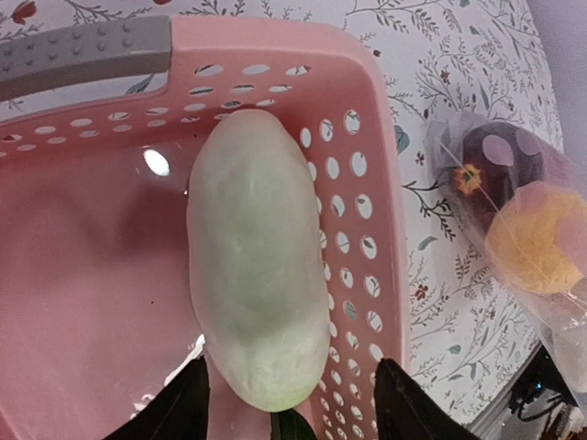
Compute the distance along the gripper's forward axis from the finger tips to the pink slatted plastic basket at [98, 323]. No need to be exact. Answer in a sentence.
Along where the gripper points, the separation between its tips and the pink slatted plastic basket is 3cm.
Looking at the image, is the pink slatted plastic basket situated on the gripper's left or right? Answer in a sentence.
To center on the pink slatted plastic basket, the arm must translate left.
